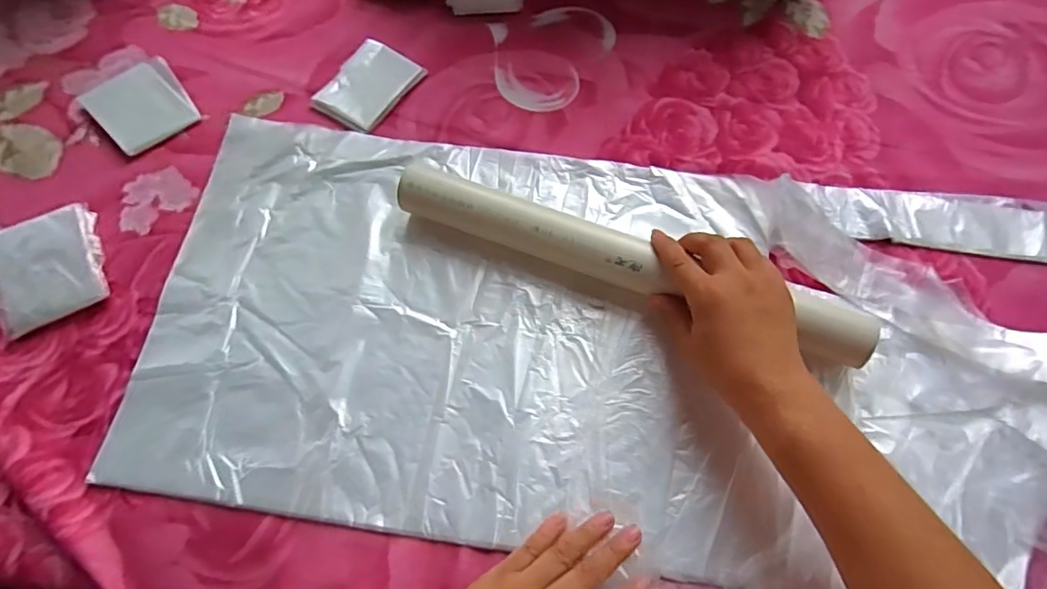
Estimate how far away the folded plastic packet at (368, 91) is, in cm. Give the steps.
Edge pixels: (399, 53), (336, 120)
True size ≈ 8.3 cm
Size in pixels = √((399 - 336)² + (120 - 53)²) = 92 px
Focal length ≈ 530 px
Depth = focal length × true size / size in pixels = 530 × 8.3 / 92 = 47.8 cm
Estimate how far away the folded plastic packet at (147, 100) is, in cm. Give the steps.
Edge pixels: (102, 129), (181, 85)
True size ≈ 8.1 cm
Size in pixels = √((181 - 102)² + (129 - 85)²) = 90 px
Depth = focal length × true size / size in pixels = 530 × 8.1 / 90 = 47.7 cm
